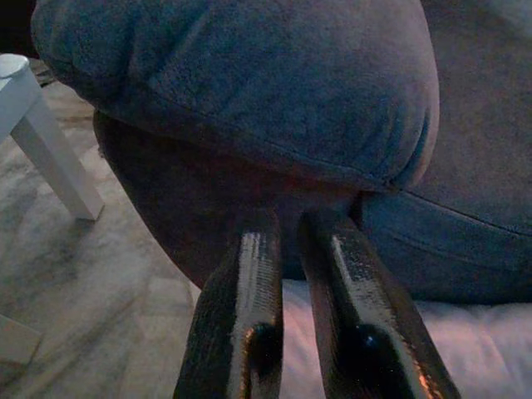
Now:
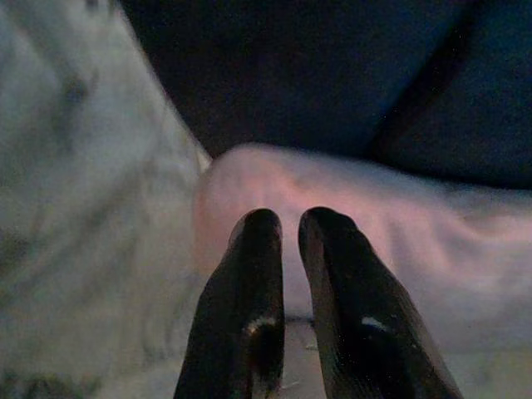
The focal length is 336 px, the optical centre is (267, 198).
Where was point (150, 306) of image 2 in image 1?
out of view
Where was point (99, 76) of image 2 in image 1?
[104, 209]
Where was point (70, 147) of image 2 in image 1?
[74, 272]
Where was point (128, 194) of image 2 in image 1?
[122, 314]
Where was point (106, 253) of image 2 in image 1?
[98, 373]
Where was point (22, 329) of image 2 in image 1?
out of view
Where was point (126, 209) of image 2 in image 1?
[120, 328]
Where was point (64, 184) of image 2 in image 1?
[65, 306]
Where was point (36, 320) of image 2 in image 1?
out of view
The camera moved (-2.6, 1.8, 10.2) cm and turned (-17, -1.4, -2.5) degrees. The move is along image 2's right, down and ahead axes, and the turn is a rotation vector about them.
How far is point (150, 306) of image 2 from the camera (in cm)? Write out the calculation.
Match in image 1: out of view, so can't triangulate
Estimated depth ≈ 49.0 cm
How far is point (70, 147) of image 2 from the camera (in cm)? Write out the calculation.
Match in image 1: (74, 272)
Lens distortion: small
Corrected for the turn = (74, 272) rotated by (17, 1.4, 2.5) degrees = (87, 163)
Parallax in x = 87 − 70 = 17 px
Pixels from centre = 87 − 267 = -180 px
Depth = (focal length × move right − pixels from centre × move ahead) / parallax = (336 × (-2.6) − (-180) × 10.2) / 17 = (-873.6 − (-1836)) / 17 = 962.4 / 17 = 56.6 cm
